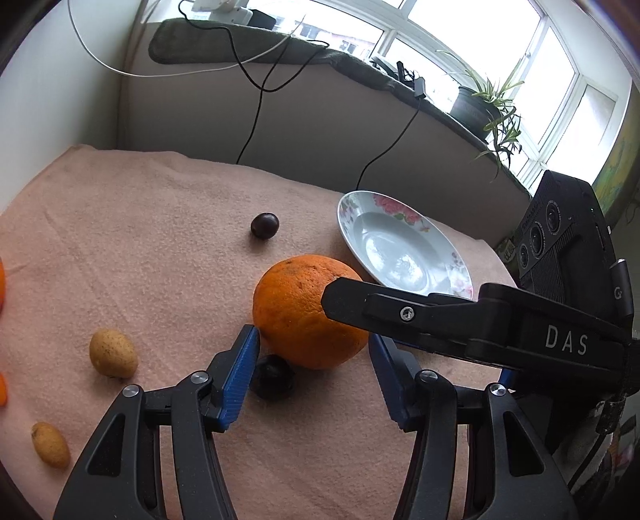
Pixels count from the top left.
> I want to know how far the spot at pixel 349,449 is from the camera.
11.6 centimetres
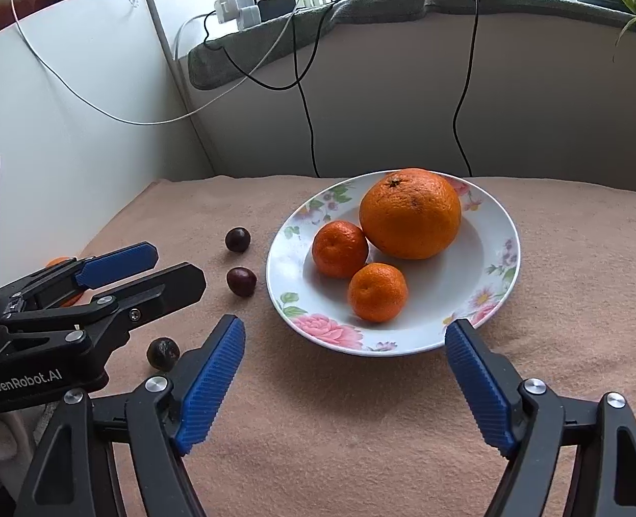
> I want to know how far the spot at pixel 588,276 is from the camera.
16.9 centimetres
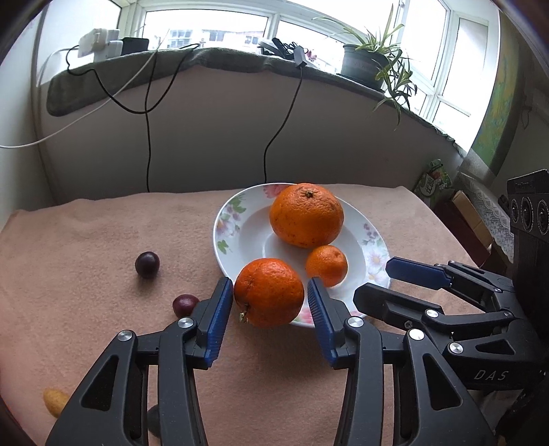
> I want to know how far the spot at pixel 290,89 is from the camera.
33.4 centimetres
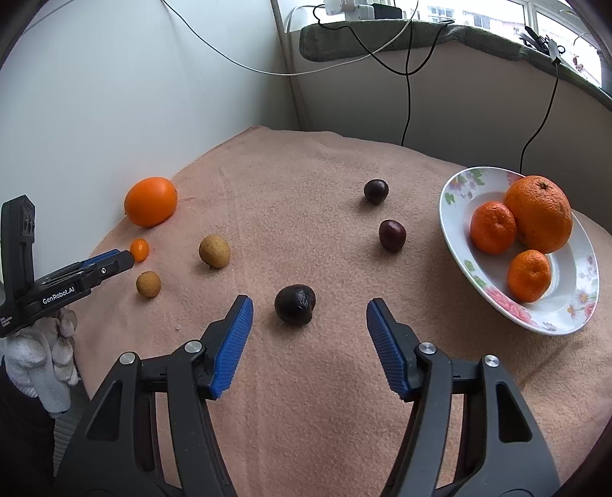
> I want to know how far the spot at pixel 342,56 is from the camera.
34.0 centimetres
